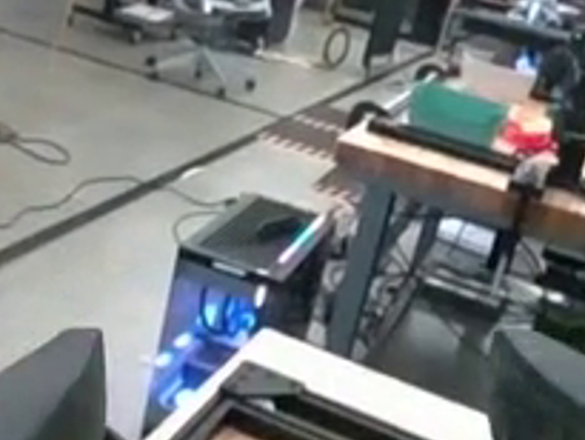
Looking at the spot at (189, 390) and the spot at (420, 235), the camera sits closer to the spot at (189, 390).
Looking at the spot at (278, 87) and the spot at (489, 21), the camera sits closer to the spot at (489, 21).
Looking at the spot at (289, 235) and the spot at (184, 47), the camera sits closer to the spot at (289, 235).
